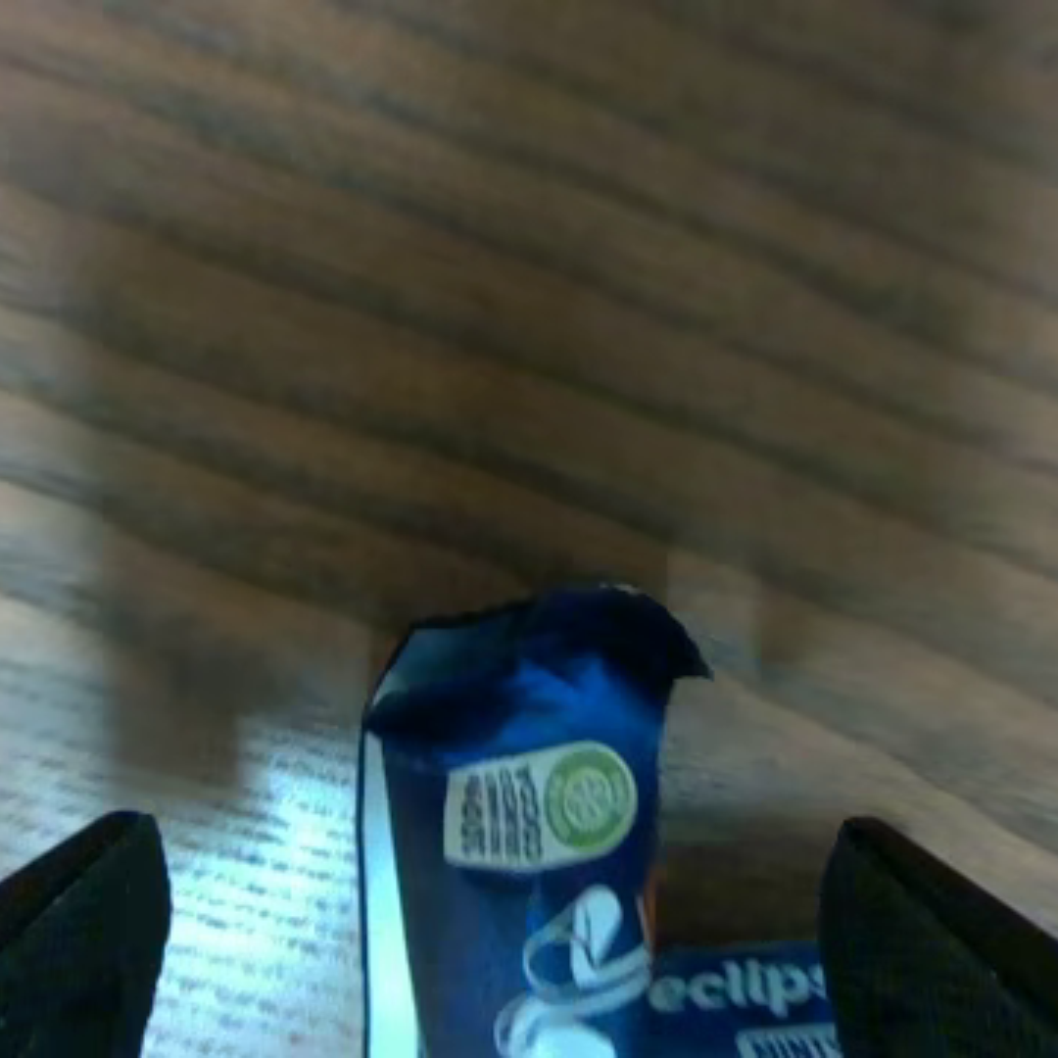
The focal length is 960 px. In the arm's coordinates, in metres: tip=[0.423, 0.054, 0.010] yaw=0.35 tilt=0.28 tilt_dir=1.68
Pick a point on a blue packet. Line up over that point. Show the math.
Blue packet: at (521, 692)
Where the gripper would land: (476, 866)
Offset right in the picture ≈ 0.004 m
Offset up in the picture ≈ 0.020 m
Picture right, in the arm's axes = (cos(yaw), sin(yaw)) = (cos(0.35), sin(0.35)) = (0.939, 0.343)
Picture up, in the arm's axes = (-sin(yaw), cos(yaw)) = (-0.343, 0.939)
Move = offset right × picture right + offset up × picture up = 0.004 × (0.939, 0.343) + 0.020 × (-0.343, 0.939) = (-0.003, 0.020) m
New position = tip + move = (0.423, 0.054) + (-0.003, 0.020) = (0.420, 0.074) m
Distance to move = √((-0.003)² + 0.020²) = 0.02022 m
Already lined up (within 0.02 m)? 0.02022 ≥ 0.02, so no
